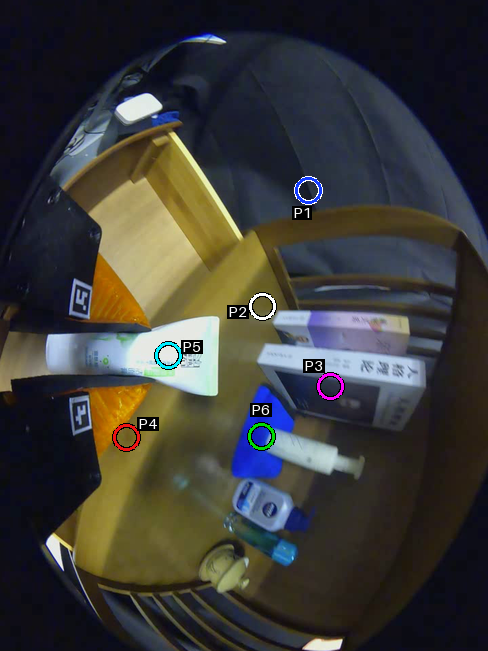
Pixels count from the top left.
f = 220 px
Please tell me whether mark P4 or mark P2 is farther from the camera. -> mark P2
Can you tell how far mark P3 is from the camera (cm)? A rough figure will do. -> 26
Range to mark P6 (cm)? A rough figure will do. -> 28
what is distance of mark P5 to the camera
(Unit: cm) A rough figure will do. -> 13
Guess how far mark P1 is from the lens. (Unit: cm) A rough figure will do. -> 71
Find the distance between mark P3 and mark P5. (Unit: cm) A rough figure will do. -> 23
